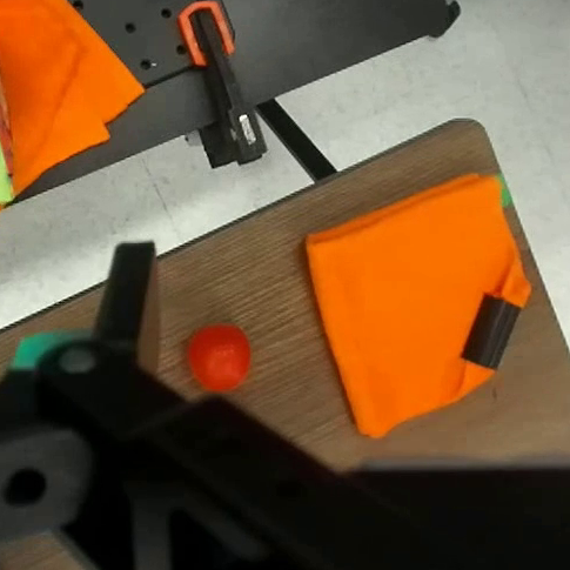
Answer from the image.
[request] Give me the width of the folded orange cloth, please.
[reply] 15.7 centimetres
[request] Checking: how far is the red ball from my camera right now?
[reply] 57.4 centimetres
